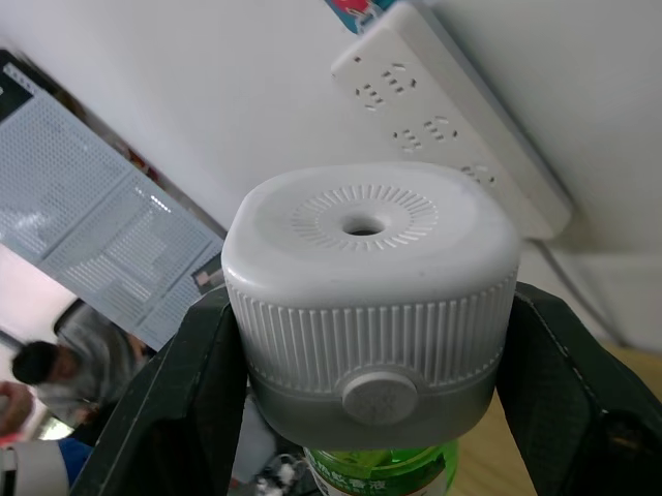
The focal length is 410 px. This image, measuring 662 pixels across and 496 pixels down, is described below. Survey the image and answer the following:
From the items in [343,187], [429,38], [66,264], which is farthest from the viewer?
[66,264]

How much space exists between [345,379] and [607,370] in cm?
4.1

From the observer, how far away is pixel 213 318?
0.077 m

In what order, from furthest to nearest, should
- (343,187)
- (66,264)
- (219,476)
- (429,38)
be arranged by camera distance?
1. (66,264)
2. (429,38)
3. (343,187)
4. (219,476)

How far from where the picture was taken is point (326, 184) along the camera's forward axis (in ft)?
0.320

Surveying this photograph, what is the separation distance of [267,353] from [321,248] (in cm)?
2.1

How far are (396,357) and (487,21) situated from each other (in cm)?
21.3

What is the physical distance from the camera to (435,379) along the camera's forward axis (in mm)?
70

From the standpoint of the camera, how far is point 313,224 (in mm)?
81

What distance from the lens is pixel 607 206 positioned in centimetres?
25.4

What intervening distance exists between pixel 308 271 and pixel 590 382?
0.046 m

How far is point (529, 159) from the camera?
235mm

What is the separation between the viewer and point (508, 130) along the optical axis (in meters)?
0.229

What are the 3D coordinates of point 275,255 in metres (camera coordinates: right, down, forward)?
(-0.010, 0.002, 0.070)

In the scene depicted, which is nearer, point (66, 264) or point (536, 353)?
point (536, 353)

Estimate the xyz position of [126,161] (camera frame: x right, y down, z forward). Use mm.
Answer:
(-642, -263, 1255)

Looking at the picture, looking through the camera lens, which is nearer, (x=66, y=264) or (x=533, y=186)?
(x=533, y=186)

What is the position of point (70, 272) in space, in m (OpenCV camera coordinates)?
(-0.788, 0.080, 1.208)

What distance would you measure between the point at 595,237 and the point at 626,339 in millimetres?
137

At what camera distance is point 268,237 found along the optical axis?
0.075m

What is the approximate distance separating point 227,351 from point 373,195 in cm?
4.6

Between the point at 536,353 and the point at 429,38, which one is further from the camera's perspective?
the point at 429,38

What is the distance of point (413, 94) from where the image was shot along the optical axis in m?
0.247
